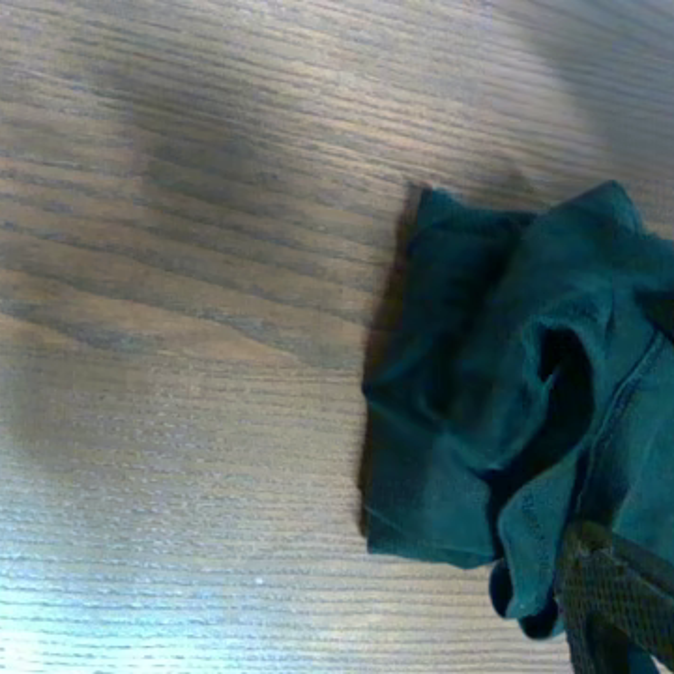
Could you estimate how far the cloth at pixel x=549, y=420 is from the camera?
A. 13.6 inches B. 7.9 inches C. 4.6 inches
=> B
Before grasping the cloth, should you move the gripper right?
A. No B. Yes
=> B
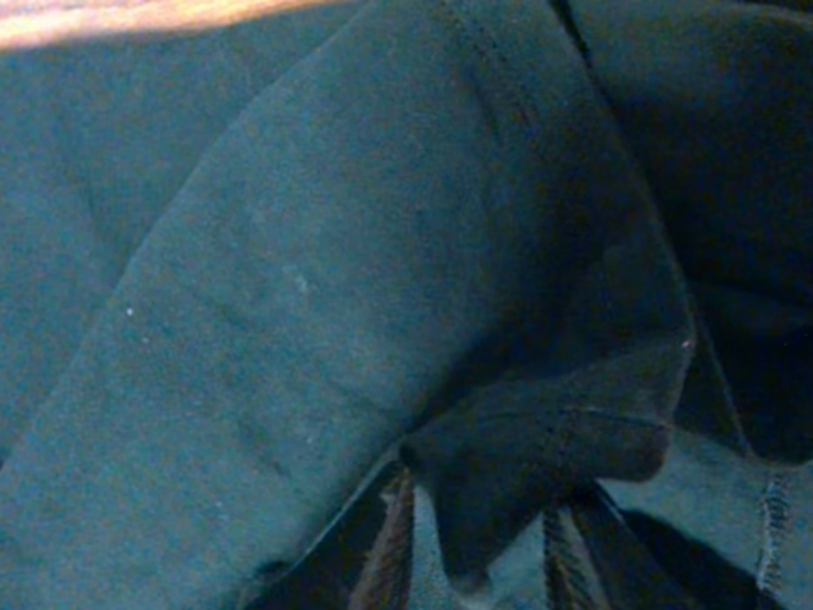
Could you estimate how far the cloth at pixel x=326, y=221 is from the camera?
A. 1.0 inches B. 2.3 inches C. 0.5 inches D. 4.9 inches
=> D
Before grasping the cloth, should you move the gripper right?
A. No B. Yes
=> A
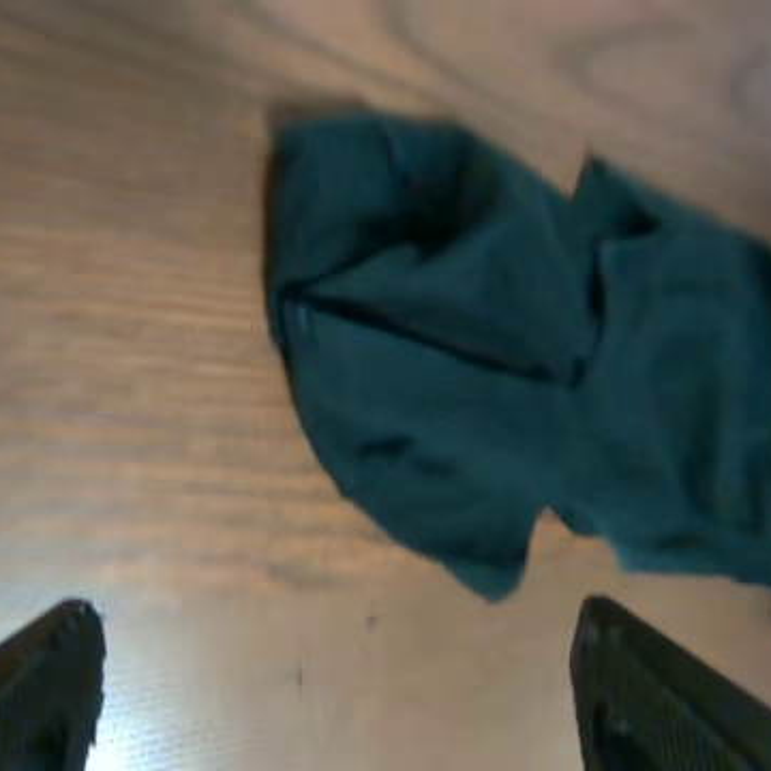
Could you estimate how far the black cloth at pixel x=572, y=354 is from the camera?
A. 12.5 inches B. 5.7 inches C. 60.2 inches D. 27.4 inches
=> A
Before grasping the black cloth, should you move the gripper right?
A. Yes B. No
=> A
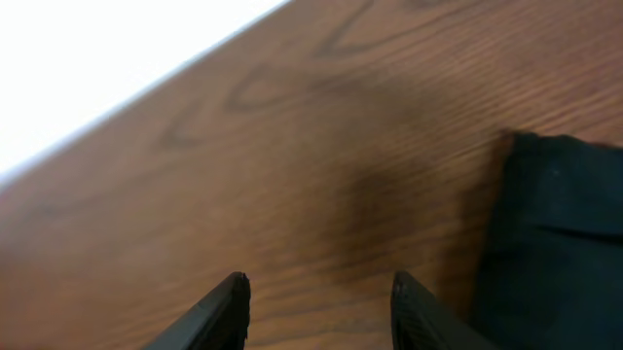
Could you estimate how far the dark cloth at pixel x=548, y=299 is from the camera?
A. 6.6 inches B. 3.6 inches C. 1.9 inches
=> A
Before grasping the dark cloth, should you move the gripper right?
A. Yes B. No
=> A
